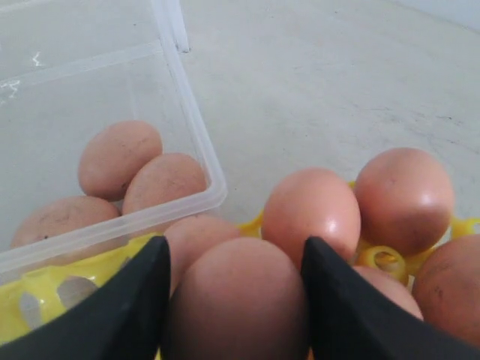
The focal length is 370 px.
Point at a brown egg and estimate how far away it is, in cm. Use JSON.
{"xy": [238, 307], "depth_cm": 8.8}
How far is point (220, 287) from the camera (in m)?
0.09
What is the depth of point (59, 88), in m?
0.34
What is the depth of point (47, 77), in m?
0.36
